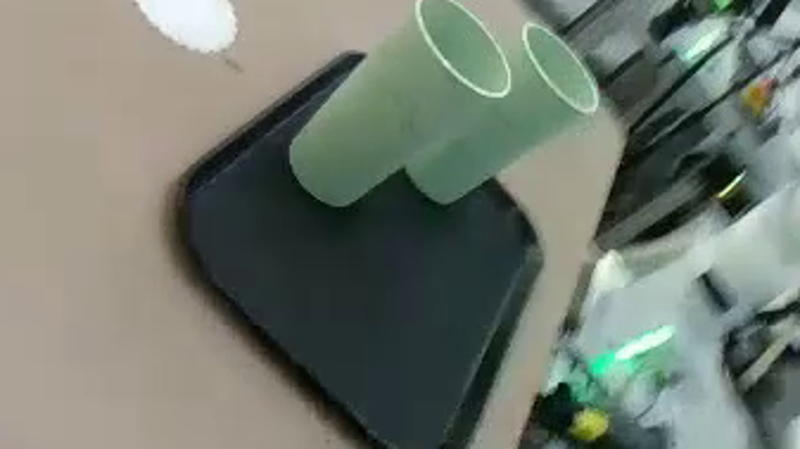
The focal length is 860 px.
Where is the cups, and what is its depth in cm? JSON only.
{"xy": [400, 98], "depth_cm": 55.5}
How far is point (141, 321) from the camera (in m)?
0.448
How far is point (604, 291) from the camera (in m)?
1.104
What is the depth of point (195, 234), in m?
0.494
